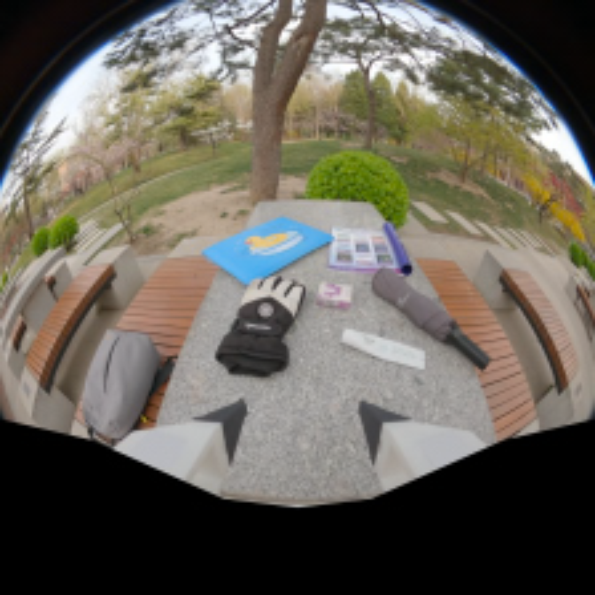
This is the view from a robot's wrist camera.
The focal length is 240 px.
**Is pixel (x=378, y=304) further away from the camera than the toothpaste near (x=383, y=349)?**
Yes

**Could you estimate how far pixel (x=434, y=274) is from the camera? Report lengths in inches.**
47.4 inches

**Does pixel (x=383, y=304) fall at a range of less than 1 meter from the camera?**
Yes

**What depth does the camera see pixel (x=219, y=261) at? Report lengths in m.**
0.626 meters

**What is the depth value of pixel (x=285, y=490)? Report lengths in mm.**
228 millimeters

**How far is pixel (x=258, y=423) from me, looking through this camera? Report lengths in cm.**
31.0 centimeters

